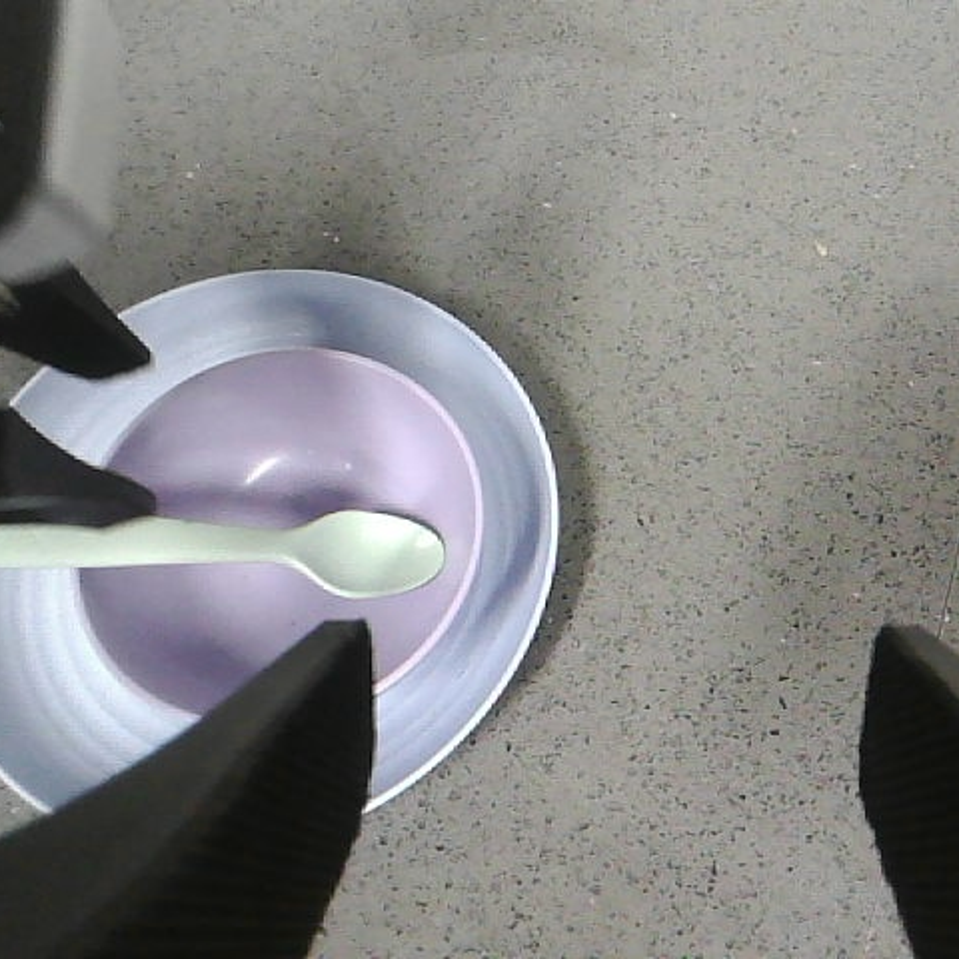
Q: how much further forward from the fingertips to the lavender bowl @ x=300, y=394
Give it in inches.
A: Roughly 10.1 inches.
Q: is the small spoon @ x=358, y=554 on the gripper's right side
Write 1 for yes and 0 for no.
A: 0
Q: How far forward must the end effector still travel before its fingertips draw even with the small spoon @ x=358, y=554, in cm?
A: Around 22.3 centimeters to go.
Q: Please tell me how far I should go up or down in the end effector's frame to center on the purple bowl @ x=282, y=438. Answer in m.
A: The up/down offset of the purple bowl @ x=282, y=438 from the tool axis, in the end effector's frame, is 0.062 meters down.
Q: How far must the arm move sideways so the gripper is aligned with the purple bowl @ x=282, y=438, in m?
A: 0.130 meters to the left, roughly.
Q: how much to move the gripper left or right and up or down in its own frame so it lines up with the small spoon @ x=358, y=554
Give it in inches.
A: The alignment correction needed for the small spoon @ x=358, y=554 in gripper coordinates is 3.8 inches to the left and 3.7 inches down.
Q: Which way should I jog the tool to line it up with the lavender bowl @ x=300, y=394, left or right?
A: Left, judging by the image.
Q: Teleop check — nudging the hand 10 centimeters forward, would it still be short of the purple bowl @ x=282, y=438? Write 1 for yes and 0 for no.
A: 1
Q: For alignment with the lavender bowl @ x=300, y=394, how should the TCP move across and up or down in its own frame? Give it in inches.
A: It's 4.7 inches to the left and 1.7 inches down.
